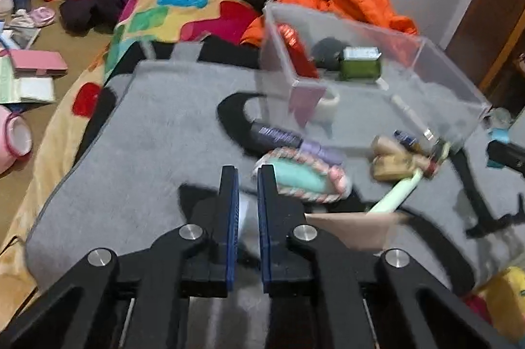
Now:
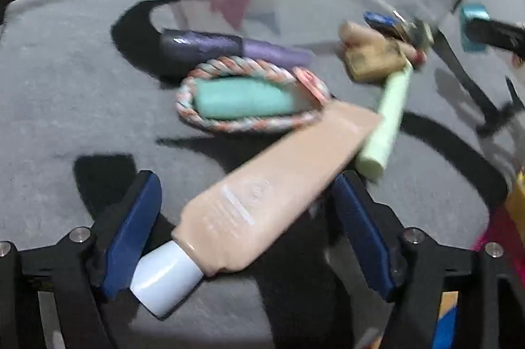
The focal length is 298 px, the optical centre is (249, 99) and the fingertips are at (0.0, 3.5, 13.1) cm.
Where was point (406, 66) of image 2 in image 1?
[414, 175]
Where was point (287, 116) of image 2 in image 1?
[319, 194]
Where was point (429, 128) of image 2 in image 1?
[420, 223]
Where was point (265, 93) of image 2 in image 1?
[309, 176]
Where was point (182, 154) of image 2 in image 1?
[249, 198]
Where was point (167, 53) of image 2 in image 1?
[253, 137]
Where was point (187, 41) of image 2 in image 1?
[267, 132]
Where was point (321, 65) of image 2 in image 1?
[352, 165]
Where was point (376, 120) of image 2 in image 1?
[373, 209]
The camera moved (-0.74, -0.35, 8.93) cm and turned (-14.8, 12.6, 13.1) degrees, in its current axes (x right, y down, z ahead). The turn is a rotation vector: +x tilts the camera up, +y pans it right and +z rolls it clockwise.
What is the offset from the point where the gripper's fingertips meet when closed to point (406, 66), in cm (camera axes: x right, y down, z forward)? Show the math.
In image 1: (414, 175)
Lens distortion: too large to triangulate
Depth ~ 18.2 cm
Right of the camera ~ 10.7 cm
Down from the camera ~ -2.3 cm
From the fingertips = (right, down, depth) - fingertips = (10.7, -2.3, 18.2) - (0.0, 3.5, 13.1) = (10.7, -5.8, 5.1) cm
Between the fingers? no
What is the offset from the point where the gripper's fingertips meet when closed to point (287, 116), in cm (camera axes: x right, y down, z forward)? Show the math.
In image 1: (319, 194)
Lens distortion: too large to triangulate
Depth ~ 14.5 cm
Right of the camera = (x - centre x) * depth / focal length = (287 - 249) * 14.5 / 298 = 1.8 cm
Down from the camera = (y - centre y) * depth / focal length = (116 - 99) * 14.5 / 298 = 0.8 cm
From the fingertips = (right, down, depth) - fingertips = (1.8, 0.8, 14.5) - (0.0, 3.5, 13.1) = (1.8, -2.7, 1.4) cm
Between the fingers? no
